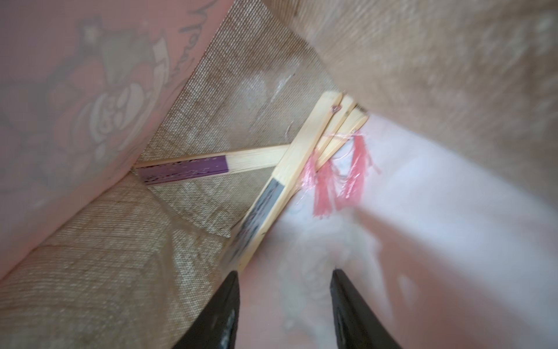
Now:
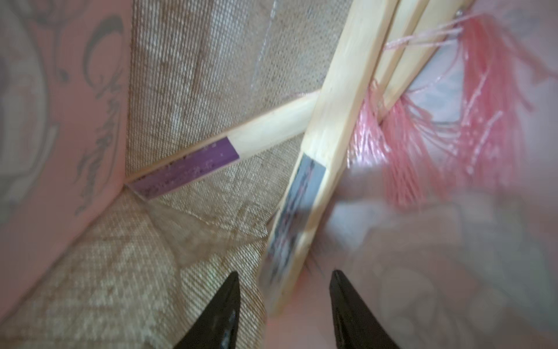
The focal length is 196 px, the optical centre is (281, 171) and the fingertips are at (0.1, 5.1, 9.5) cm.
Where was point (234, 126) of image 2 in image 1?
[231, 150]
